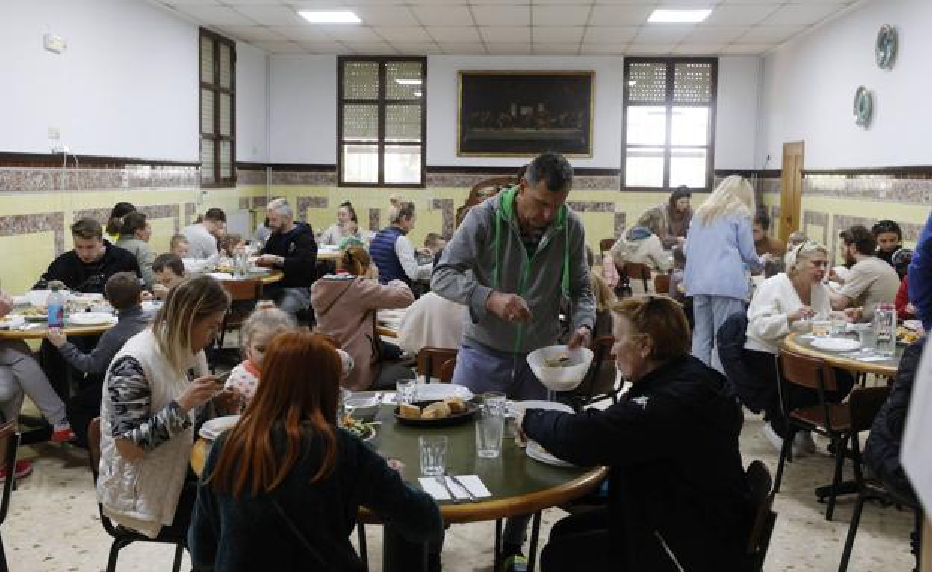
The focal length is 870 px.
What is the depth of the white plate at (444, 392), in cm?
317.6
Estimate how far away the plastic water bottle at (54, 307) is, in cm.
499.6
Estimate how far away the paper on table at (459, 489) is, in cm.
236.3
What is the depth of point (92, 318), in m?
5.172
